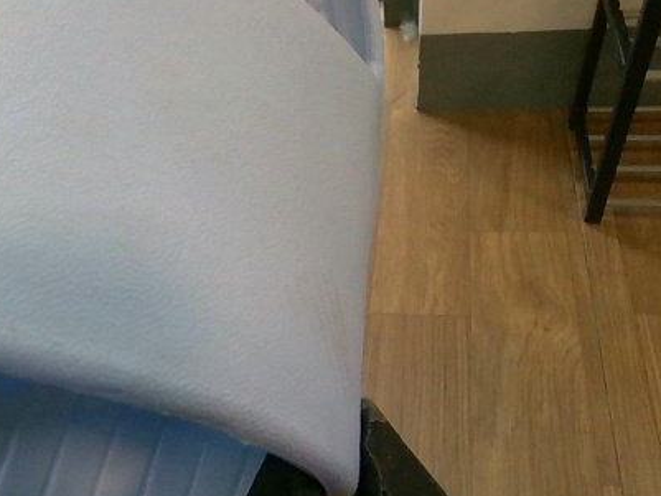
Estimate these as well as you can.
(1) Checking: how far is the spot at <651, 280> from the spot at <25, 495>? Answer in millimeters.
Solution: 746 millimeters
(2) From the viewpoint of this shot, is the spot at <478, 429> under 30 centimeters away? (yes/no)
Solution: no
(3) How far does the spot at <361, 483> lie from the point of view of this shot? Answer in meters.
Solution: 0.076 meters
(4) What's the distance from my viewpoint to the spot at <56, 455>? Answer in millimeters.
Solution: 105 millimeters
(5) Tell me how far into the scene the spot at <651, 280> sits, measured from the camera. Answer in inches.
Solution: 29.0 inches
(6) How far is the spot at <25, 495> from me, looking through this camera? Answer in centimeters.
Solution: 10.2 centimeters
